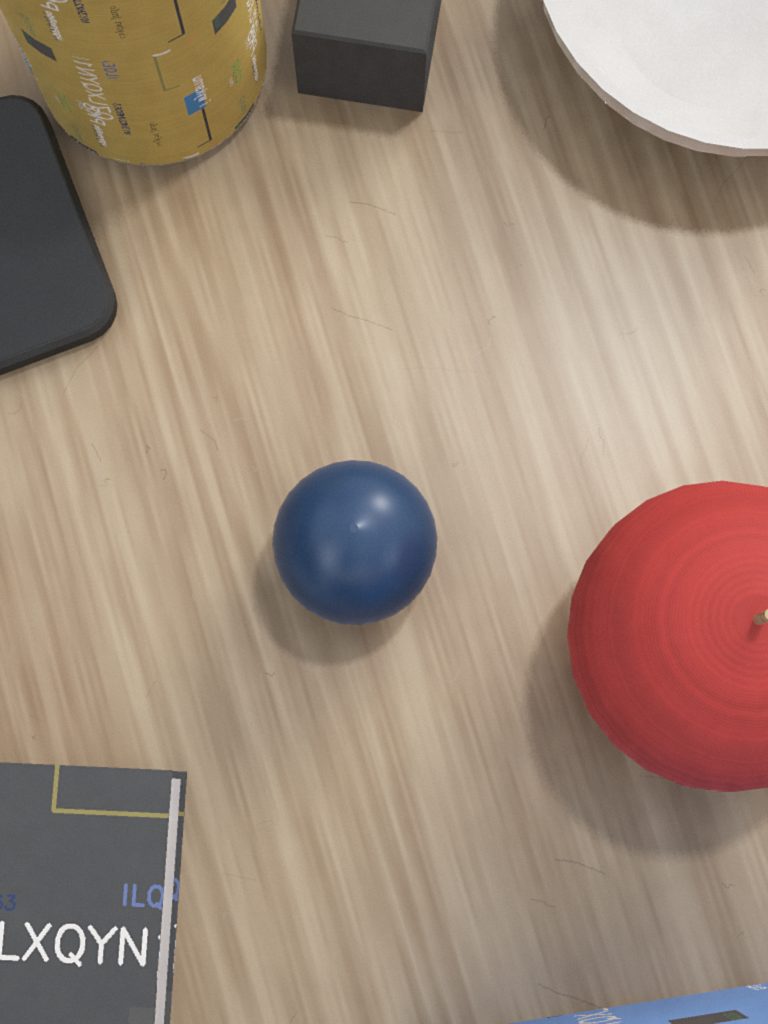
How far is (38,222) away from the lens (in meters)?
0.420

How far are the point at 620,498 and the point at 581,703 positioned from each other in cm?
5.7

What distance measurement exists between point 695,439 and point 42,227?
0.191 metres

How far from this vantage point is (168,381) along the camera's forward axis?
421 millimetres

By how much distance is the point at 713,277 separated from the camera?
42.7 centimetres

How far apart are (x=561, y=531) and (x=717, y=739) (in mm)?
89

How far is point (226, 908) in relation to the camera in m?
0.395

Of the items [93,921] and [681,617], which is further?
[93,921]

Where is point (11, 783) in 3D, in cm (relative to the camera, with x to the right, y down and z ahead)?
(-9.2, 6.7, 37.0)

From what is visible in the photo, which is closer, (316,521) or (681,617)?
(681,617)

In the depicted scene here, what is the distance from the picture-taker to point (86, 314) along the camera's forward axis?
415 mm

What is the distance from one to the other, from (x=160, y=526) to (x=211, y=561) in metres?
0.017

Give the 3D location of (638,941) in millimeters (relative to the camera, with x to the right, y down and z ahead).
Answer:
(67, 112, 394)

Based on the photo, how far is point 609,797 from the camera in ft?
1.314

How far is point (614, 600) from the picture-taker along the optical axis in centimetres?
35.2

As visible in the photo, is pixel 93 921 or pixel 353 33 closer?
pixel 93 921

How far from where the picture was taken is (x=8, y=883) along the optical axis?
1.200 feet
